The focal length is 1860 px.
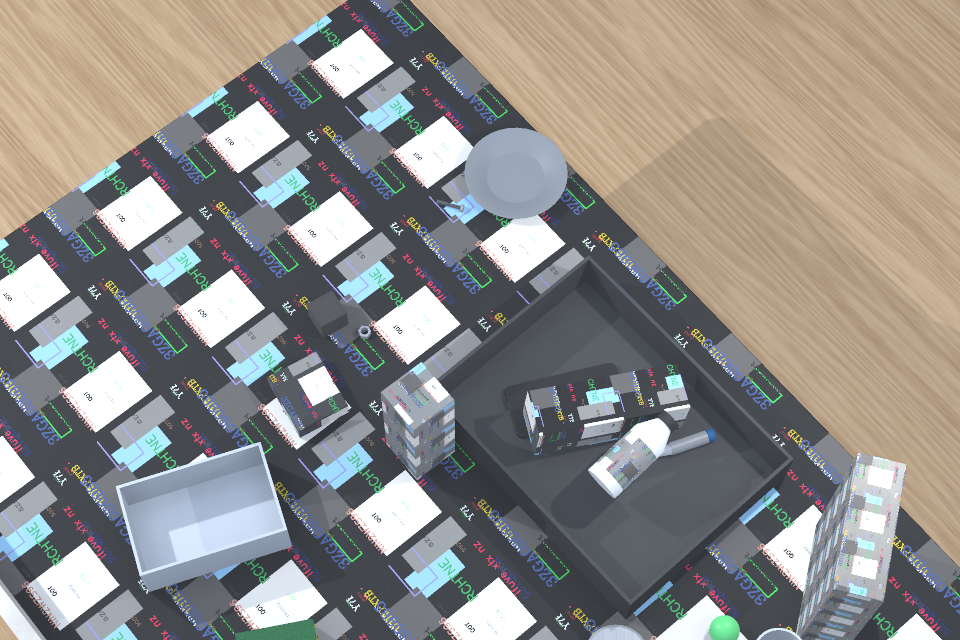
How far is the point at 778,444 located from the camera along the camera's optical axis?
8.148 feet

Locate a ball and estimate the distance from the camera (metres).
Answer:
[724,628], 2.419 metres

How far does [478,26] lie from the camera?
357.0 cm

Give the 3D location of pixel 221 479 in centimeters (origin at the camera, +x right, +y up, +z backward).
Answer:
(-35.2, -21.7, -253.3)

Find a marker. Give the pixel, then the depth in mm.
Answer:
(689, 442), 2542 mm

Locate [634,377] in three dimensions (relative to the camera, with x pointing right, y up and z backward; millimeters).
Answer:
(208, -78, -2514)

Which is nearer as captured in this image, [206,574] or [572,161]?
[206,574]

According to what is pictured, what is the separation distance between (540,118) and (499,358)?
3.235 ft

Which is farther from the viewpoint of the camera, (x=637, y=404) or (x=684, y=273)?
(x=684, y=273)

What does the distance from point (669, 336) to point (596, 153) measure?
38.40 inches

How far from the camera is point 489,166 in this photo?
2728mm

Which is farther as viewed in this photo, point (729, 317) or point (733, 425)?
point (729, 317)

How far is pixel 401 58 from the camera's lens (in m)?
2.81

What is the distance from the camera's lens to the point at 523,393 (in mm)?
2578

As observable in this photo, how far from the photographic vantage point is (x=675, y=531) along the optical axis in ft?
8.23

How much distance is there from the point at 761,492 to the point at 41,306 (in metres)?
1.04

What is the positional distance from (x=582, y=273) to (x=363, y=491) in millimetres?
434

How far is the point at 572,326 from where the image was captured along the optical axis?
2628mm

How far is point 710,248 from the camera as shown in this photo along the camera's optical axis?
3385 mm
